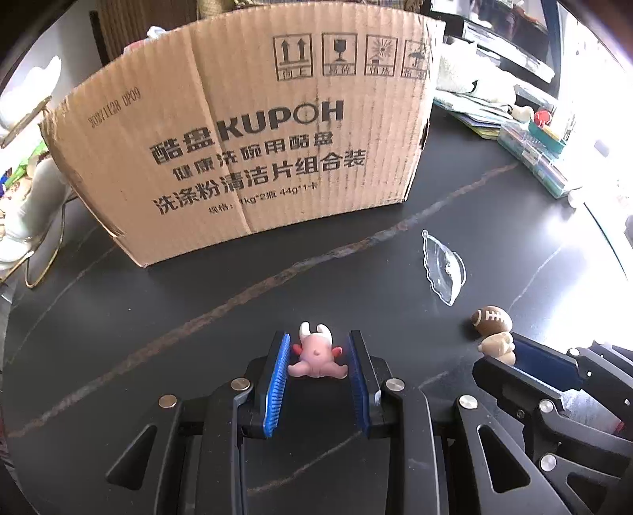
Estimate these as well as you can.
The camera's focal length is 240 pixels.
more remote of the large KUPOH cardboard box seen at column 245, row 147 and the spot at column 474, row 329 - the spot at column 474, row 329
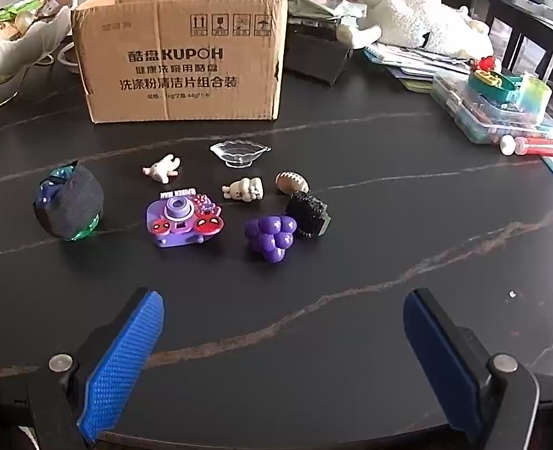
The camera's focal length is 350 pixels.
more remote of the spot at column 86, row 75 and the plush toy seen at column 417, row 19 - the plush toy seen at column 417, row 19
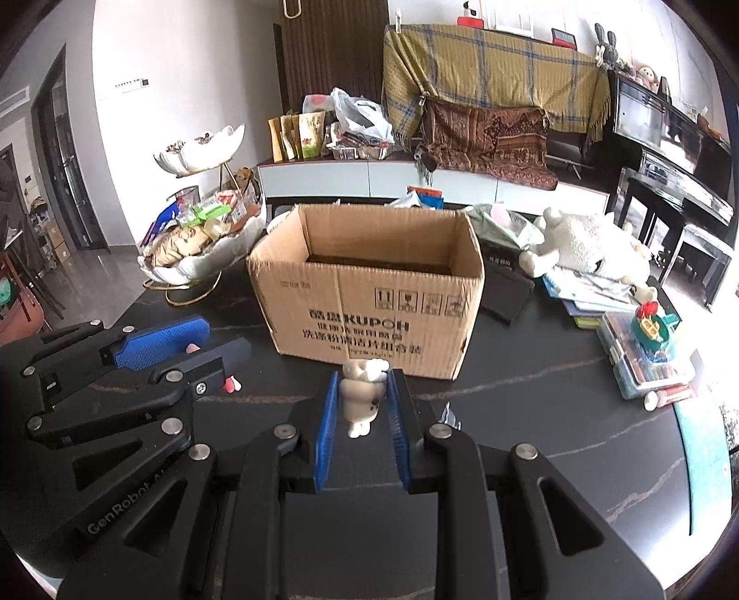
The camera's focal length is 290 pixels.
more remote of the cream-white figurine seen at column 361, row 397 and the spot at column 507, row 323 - the spot at column 507, row 323
